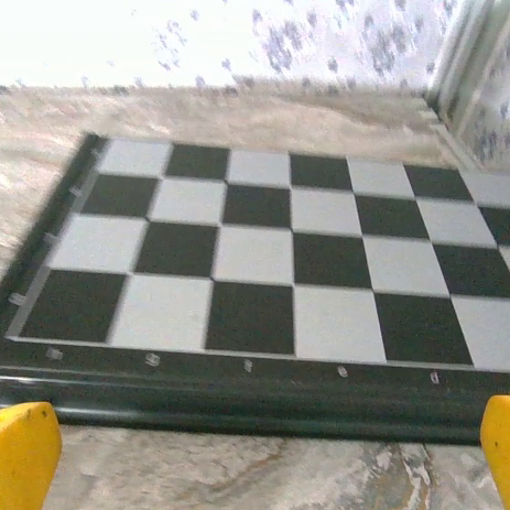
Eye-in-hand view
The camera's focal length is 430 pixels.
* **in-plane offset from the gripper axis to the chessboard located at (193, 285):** 3.6 centimetres left, then 2.8 centimetres down
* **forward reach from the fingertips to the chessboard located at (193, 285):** 11.2 centimetres
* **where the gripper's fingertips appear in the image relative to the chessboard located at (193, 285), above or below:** below
